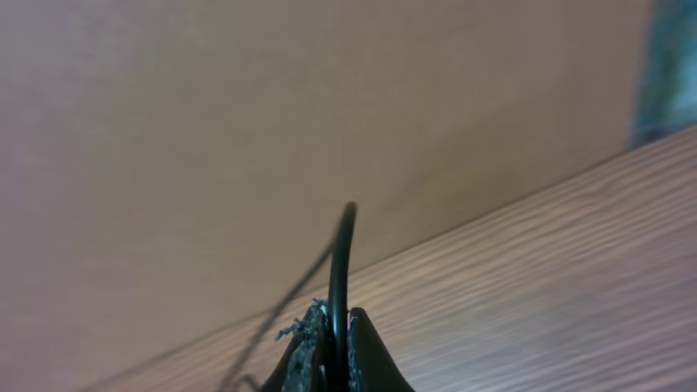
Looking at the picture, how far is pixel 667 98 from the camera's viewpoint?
0.299 metres

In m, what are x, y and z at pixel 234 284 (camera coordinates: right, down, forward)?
(-0.111, 0.090, 0.352)

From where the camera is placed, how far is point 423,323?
30.9cm

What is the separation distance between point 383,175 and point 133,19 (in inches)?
7.79

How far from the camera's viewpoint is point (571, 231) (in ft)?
0.986

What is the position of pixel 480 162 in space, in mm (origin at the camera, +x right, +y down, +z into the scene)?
(117, -27, 304)

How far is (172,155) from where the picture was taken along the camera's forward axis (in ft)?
0.812

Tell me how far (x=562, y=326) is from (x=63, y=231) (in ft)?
1.272

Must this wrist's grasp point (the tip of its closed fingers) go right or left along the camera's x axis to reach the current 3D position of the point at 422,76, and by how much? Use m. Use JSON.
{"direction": "right", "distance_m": 0.053}

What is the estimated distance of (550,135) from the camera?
299 millimetres

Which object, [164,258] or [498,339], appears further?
[164,258]

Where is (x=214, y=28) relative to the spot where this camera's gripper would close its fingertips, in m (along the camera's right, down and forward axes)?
(-0.075, -0.129, 0.105)

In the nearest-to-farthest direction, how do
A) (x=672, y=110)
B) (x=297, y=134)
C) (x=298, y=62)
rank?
1. (x=298, y=62)
2. (x=297, y=134)
3. (x=672, y=110)

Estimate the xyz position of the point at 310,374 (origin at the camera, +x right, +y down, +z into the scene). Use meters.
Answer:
(-0.006, 0.030, 0.060)

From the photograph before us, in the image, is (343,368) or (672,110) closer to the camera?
(343,368)

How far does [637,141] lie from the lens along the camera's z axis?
323 millimetres

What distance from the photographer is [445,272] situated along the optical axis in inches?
12.97

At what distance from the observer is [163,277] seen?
327 mm

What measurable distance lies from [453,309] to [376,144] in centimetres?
15.8

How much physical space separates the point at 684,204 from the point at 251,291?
38.5 centimetres

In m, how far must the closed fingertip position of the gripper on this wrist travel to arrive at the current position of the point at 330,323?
0.015

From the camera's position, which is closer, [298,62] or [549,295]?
[298,62]

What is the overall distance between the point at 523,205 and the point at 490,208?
0.029 metres

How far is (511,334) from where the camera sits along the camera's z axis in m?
0.272

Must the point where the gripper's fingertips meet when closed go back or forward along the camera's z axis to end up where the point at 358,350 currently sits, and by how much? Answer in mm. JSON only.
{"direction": "back", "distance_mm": 27}

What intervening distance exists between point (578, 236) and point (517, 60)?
0.517ft

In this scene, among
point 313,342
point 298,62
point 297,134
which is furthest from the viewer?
point 297,134
